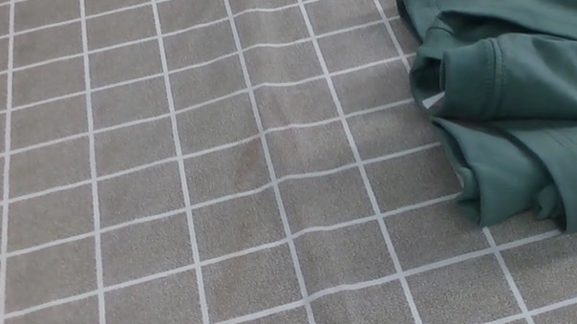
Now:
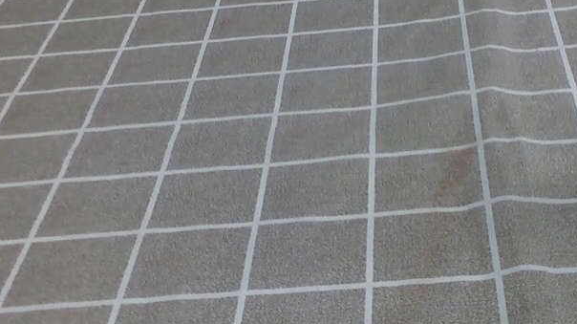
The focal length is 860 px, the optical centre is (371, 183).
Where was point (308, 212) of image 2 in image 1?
[137, 215]
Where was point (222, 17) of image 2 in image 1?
[19, 44]
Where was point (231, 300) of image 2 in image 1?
[92, 298]
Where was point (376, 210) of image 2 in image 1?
[192, 203]
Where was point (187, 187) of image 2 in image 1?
[31, 211]
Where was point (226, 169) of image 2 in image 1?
[61, 189]
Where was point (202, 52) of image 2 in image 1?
[9, 81]
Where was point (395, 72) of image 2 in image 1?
[184, 78]
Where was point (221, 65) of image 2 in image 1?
[30, 92]
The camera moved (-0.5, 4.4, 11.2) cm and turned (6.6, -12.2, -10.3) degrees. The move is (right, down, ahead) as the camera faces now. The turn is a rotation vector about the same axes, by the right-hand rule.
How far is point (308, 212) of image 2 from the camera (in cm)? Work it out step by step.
Same point in image 1: (137, 215)
Lens distortion: small
With the camera's turn undone = (137, 215) rotated by (-6.6, 12.2, 10.3) degrees = (313, 287)
Shift in y = 287 - 212 = 75 px
Pixels from centre = 287 - 183 = 104 px
Depth = (focal length · move down - pixels from centre · move ahead) / shift = (860 · 4.4 - 104 · 11.2) / 75 = (3784 - 1164.8) / 75 = 2619.2 / 75 = 34.9 cm
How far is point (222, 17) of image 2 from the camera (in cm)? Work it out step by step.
Same point in image 1: (19, 44)
Lens distortion: small
With the camera's turn undone = (19, 44) rotated by (-6.6, 12.2, 10.3) degrees = (240, 109)
Shift in y = 109 - 17 = 92 px
Pixels from centre = 109 - 183 = -74 px
Depth = (focal length · move down - pixels from centre · move ahead) / shift = (860 · 4.4 - (-74) · 11.2) / 92 = (3784 - (-828.8)) / 92 = 4612.8 / 92 = 50.1 cm
